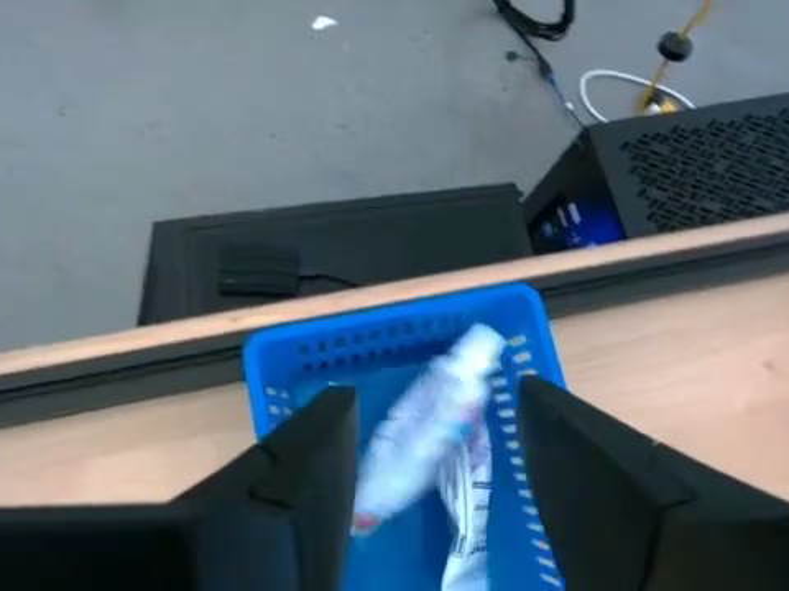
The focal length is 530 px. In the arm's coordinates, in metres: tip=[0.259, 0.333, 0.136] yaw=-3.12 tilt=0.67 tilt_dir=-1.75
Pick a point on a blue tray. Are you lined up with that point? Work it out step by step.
Blue tray: at (365, 350)
Spot straight below the gripper: (362, 434)
Gap right in the picture: about -0.002 m
Gap up in the picture: about 0.032 m
Picture right, in the arm's axes = (cos(yaw), sin(yaw)) = (cos(-3.12), sin(-3.12)) = (-1.000, -0.022)
Picture up, in the arm's axes = (-sin(yaw), cos(yaw)) = (0.022, -1.000)
Move = gap right * picture right + gap up * picture up = -0.002 * (-1.000, -0.022) + 0.032 * (0.022, -1.000) = (0.003, -0.032) m
New position = tip + move = (0.259, 0.333) + (0.003, -0.032) = (0.262, 0.301) m
Length of the move = sqrt(0.003^2 + (-0.032)^2) = 0.032 m
Lined up (within 0.02 m)? 0.032 >= 0.02, so no
